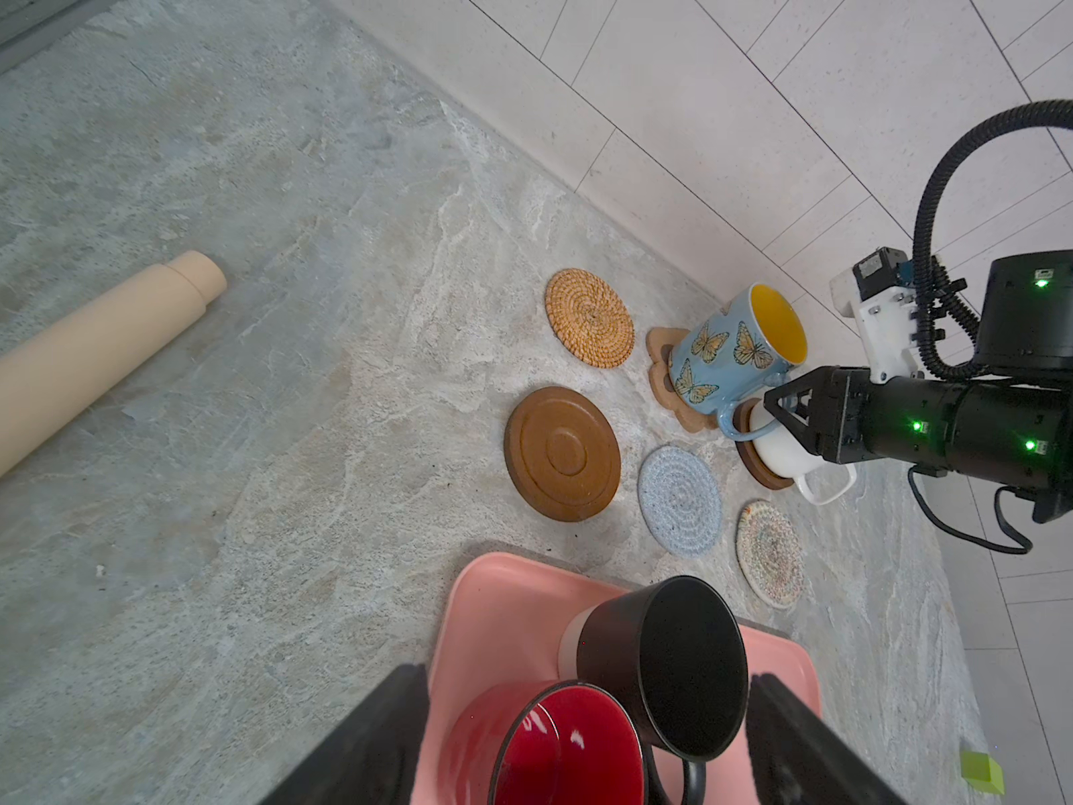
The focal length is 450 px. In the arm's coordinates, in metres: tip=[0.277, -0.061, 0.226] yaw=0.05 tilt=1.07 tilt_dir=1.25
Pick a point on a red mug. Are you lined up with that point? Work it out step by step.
Red mug: pixel (540, 744)
Spot straight below the gripper: (368, 690)
Gap right in the image: about 0.106 m
Gap up in the image: about -0.029 m
Image right, in the arm's axes = (cos(yaw), sin(yaw)) = (cos(0.05), sin(0.05)) = (0.999, 0.050)
Image up, in the arm's axes = (-sin(yaw), cos(yaw)) = (-0.050, 0.999)
Move = gap right * image right + gap up * image up = 0.106 * (0.999, 0.050) + (-0.029) * (-0.050, 0.999) = (0.107, -0.024) m
New position = tip + move = (0.277, -0.061) + (0.107, -0.024) = (0.384, -0.085) m
Distance to move = sqrt(0.107^2 + (-0.024)^2) = 0.110 m
Lined up (within 0.02 m)? 0.110 >= 0.02, so no
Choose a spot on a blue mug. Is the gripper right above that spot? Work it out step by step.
Blue mug: pixel (741, 353)
Spot straight below the gripper: (368, 690)
Gap right in the image: about 0.252 m
Gap up in the image: about 0.257 m
Image right, in the arm's axes = (cos(yaw), sin(yaw)) = (cos(0.05), sin(0.05)) = (0.999, 0.050)
Image up, in the arm's axes = (-sin(yaw), cos(yaw)) = (-0.050, 0.999)
Move = gap right * image right + gap up * image up = 0.252 * (0.999, 0.050) + 0.257 * (-0.050, 0.999) = (0.239, 0.269) m
New position = tip + move = (0.277, -0.061) + (0.239, 0.269) = (0.516, 0.208) m
Distance to move = sqrt(0.239^2 + 0.269^2) = 0.360 m
Lined up (within 0.02 m)? 0.360 >= 0.02, so no
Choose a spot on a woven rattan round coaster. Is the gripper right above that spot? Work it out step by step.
Woven rattan round coaster: pixel (589, 316)
Spot straight below the gripper: (368, 690)
Gap right in the image: about 0.142 m
Gap up in the image: about 0.312 m
Image right, in the arm's axes = (cos(yaw), sin(yaw)) = (cos(0.05), sin(0.05)) = (0.999, 0.050)
Image up, in the arm's axes = (-sin(yaw), cos(yaw)) = (-0.050, 0.999)
Move = gap right * image right + gap up * image up = 0.142 * (0.999, 0.050) + 0.312 * (-0.050, 0.999) = (0.126, 0.319) m
New position = tip + move = (0.277, -0.061) + (0.126, 0.319) = (0.403, 0.258) m
Distance to move = sqrt(0.126^2 + 0.319^2) = 0.343 m
Lined up (within 0.02 m)? 0.343 >= 0.02, so no
